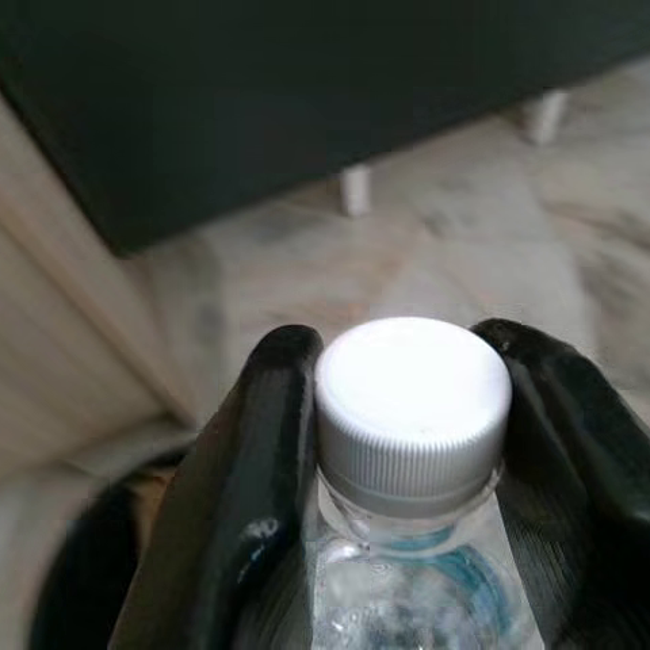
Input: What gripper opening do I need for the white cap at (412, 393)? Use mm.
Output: 25mm
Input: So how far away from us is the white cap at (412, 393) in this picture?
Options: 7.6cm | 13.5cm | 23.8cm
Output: 7.6cm
